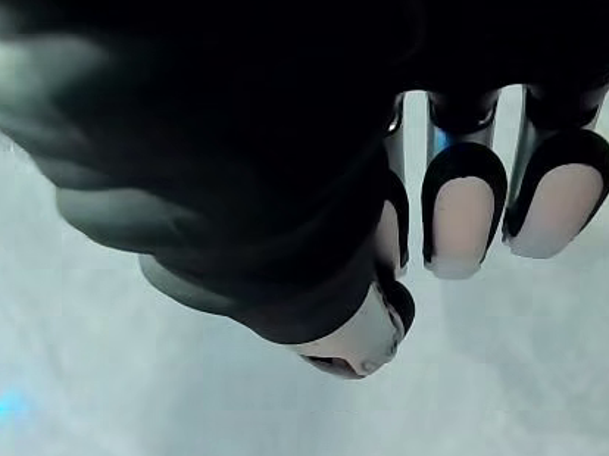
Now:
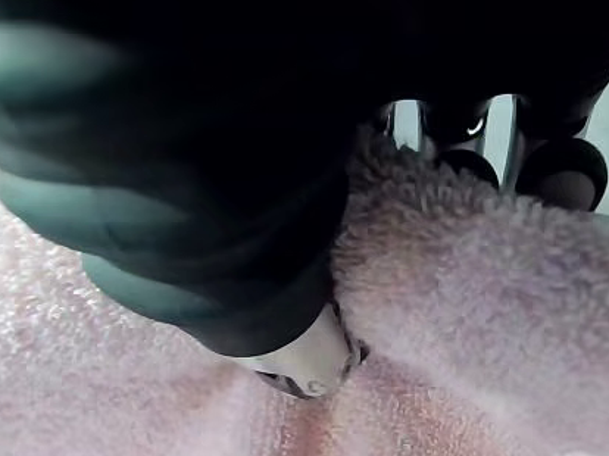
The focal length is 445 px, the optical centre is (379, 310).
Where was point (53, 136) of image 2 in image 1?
on the gripper
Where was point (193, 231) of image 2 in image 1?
on the gripper
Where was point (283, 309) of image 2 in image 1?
on the gripper
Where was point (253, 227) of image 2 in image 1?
on the gripper
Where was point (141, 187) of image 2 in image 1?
on the gripper
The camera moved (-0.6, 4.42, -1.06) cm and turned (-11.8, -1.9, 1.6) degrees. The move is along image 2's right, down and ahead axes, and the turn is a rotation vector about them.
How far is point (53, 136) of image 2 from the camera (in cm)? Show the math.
Same point in image 1: it moves with the camera, so can't triangulate
Depth ≈ 4.6 cm
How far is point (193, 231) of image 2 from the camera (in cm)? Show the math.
Same point in image 1: it moves with the camera, so can't triangulate
Depth ≈ 5.7 cm
